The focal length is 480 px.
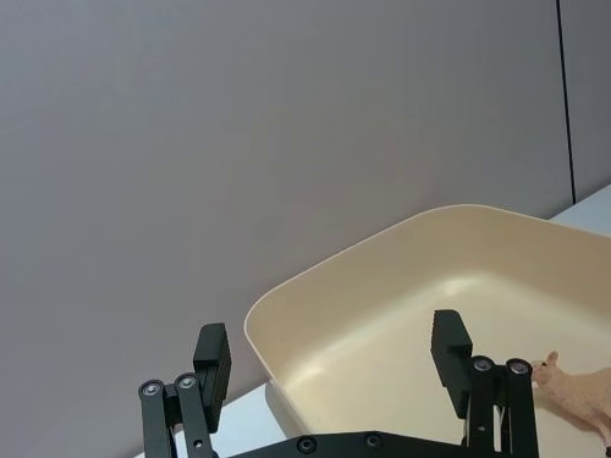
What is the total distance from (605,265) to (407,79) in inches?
8.38

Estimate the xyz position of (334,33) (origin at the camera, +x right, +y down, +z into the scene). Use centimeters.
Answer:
(2.2, -14.8, 36.9)

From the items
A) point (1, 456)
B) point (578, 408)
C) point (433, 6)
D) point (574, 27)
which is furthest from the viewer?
point (574, 27)

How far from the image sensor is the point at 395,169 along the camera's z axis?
43.5cm

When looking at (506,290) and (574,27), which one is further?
(574,27)

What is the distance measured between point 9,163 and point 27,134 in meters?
0.020

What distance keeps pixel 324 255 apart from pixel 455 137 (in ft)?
0.560

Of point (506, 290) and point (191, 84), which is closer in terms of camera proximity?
point (191, 84)

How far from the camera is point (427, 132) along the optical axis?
1.443 ft

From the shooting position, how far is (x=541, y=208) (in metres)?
0.550

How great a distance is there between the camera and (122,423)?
0.376 meters

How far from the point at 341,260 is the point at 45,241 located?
224 millimetres

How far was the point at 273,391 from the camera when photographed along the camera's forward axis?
405 millimetres

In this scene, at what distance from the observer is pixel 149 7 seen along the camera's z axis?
0.996 feet

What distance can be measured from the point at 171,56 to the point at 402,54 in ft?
0.630

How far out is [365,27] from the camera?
1.246ft

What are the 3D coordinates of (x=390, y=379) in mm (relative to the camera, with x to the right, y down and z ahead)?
(64, 113, 358)

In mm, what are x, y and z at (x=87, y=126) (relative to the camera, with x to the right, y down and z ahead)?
(-138, -65, 305)

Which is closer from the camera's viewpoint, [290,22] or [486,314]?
[290,22]

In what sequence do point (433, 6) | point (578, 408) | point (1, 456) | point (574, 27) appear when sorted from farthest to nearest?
point (574, 27) > point (433, 6) > point (1, 456) > point (578, 408)

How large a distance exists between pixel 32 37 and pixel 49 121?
0.048 m

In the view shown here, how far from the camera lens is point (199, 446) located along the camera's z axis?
136 millimetres

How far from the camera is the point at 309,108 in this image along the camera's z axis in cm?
37.7
